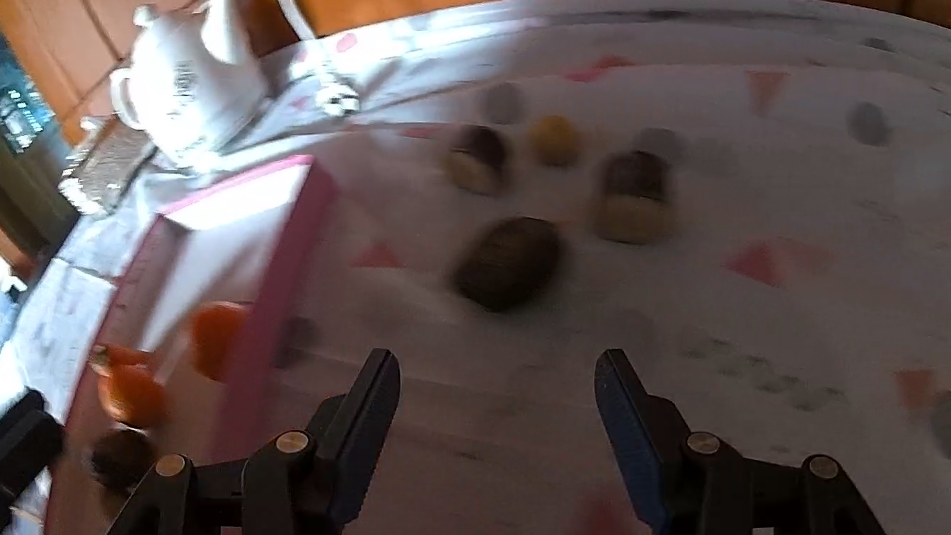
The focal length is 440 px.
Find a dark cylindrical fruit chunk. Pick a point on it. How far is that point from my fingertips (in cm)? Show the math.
Where the fingertips would meet: at (499, 358), depth ~ 12.9 cm
Dark cylindrical fruit chunk: at (514, 259), depth ~ 16.8 cm
Forward = object depth - fingertip depth = 16.8 - 12.9 = 3.9 cm
Right of the fingertips ~ 0.6 cm
Down from the fingertips ~ -2.9 cm
Distance = sqrt(forward**2 + right**2 + down**2) = sqrt(3.9**2 + 0.6**2 + (-2.9)**2) = 4.9 cm
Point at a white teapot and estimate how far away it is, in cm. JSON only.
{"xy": [192, 86], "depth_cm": 33.7}
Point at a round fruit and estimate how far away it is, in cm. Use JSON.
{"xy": [216, 323], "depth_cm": 16.8}
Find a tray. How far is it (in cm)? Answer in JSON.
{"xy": [240, 240], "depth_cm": 26.6}
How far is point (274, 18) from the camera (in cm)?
43.3
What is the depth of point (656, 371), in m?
0.15
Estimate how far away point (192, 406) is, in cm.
18.1
